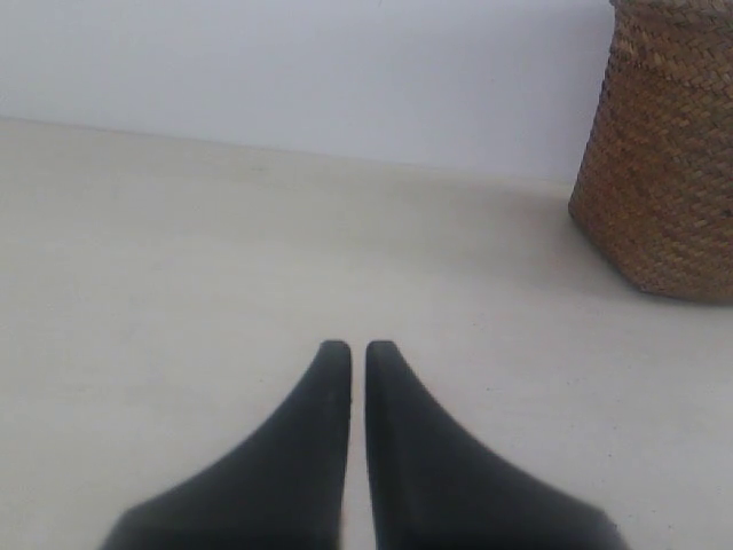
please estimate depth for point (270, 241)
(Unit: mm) 467 mm
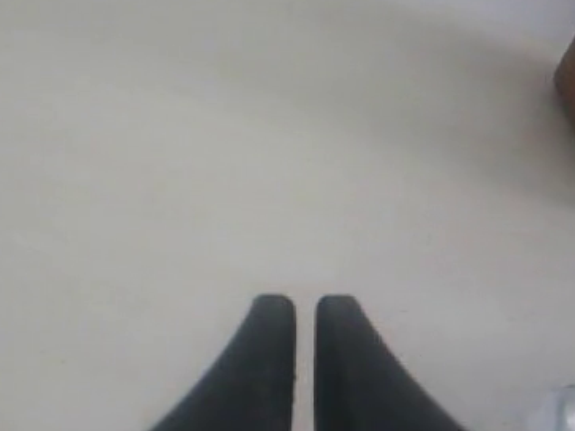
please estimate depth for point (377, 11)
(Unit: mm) 567 mm
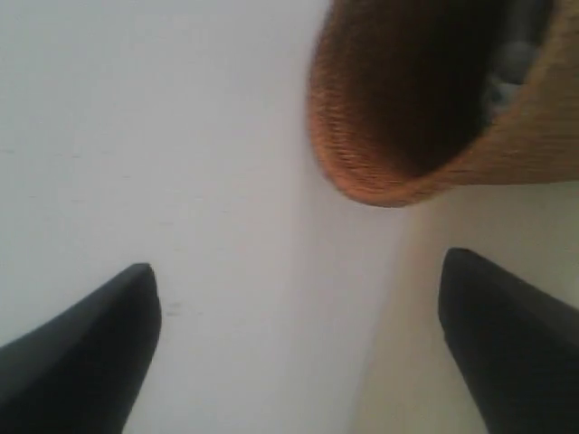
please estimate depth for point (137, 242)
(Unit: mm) 434 mm
